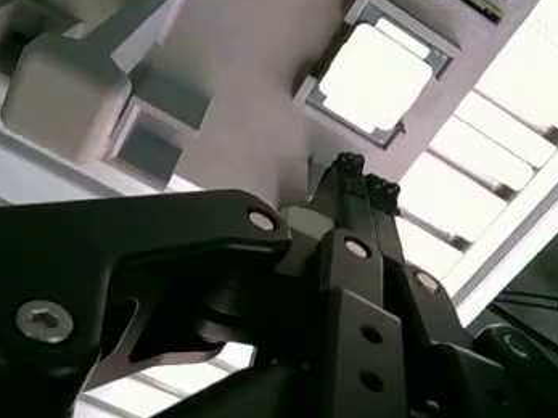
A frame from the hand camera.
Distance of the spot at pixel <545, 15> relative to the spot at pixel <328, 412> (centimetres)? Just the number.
28.7
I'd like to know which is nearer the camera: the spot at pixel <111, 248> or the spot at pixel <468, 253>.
spot at pixel <111, 248>
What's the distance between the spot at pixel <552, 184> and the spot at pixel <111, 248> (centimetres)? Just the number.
31.2
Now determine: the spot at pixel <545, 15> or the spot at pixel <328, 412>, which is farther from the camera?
spot at pixel <545, 15>
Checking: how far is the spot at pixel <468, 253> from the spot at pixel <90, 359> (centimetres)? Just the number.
33.0
